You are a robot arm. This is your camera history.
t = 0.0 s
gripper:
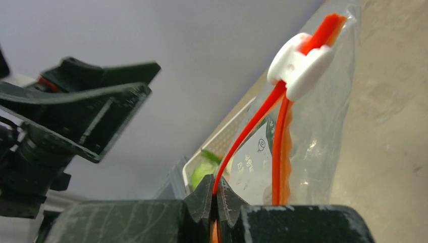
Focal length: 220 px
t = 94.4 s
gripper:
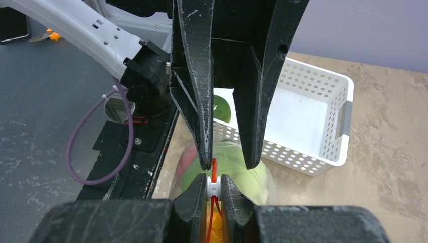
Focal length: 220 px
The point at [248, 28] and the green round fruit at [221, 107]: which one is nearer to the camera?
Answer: point at [248, 28]
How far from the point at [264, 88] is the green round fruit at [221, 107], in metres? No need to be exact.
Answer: 0.28
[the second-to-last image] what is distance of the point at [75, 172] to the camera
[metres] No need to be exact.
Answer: 0.67
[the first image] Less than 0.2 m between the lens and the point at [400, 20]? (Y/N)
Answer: N
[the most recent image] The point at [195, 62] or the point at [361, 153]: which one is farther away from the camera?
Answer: point at [361, 153]
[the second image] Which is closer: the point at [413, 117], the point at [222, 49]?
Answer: point at [222, 49]
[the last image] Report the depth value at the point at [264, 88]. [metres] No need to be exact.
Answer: 0.14
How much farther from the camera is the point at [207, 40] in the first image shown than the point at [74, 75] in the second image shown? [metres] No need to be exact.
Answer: 0.12
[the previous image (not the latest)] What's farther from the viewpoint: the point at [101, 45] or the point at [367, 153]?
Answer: point at [101, 45]
